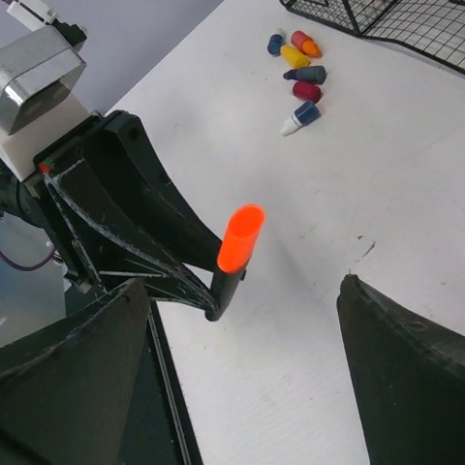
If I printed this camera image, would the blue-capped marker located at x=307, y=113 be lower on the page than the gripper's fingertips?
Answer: no
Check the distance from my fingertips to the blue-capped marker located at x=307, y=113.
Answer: approx. 38 cm
